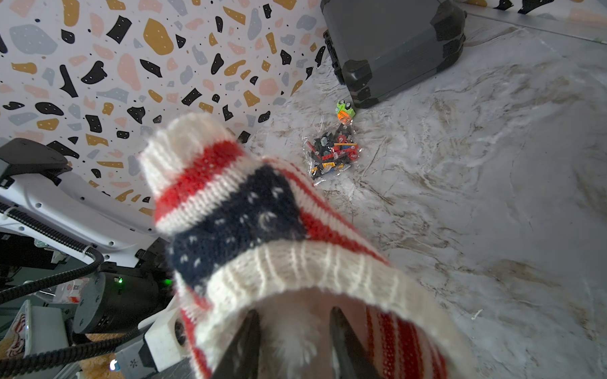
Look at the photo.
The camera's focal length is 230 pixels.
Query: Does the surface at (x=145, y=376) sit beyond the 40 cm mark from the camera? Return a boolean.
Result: False
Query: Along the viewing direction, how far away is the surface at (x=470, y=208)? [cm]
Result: 36
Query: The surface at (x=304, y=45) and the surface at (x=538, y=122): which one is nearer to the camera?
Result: surface at (x=538, y=122)
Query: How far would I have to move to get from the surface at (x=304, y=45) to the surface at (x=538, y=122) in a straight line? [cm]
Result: 57
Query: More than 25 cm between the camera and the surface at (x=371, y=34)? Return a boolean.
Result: True
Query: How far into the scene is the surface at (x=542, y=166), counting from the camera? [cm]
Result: 34
